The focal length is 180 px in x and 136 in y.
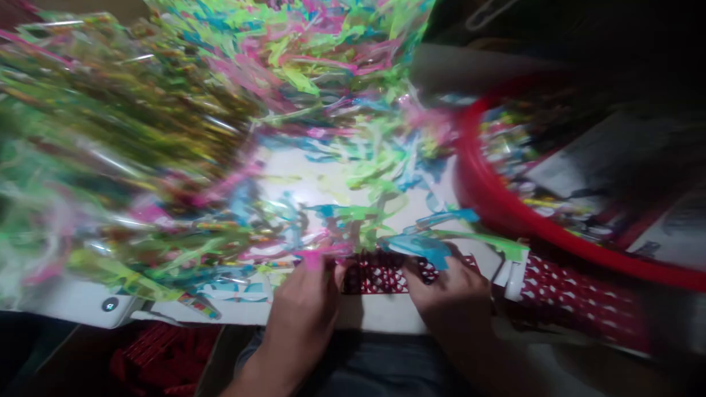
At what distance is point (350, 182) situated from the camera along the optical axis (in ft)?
1.053

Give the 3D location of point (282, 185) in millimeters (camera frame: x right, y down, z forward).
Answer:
(-129, -32, 324)

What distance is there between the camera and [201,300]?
0.234 m

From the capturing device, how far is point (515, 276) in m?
0.195

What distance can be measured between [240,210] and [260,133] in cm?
21.9

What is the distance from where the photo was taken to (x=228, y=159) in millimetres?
318

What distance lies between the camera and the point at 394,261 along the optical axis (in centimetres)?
26.9

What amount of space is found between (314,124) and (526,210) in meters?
0.369

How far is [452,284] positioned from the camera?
0.174m

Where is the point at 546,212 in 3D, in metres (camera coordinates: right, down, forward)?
(0.179, 0.018, 0.176)

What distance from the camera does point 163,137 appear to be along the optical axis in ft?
0.768

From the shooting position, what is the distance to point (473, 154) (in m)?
0.208

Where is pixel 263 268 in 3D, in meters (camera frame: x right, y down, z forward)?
(-0.111, 0.115, 0.215)

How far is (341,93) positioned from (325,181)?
0.216 meters

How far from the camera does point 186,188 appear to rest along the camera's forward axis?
9.37 inches
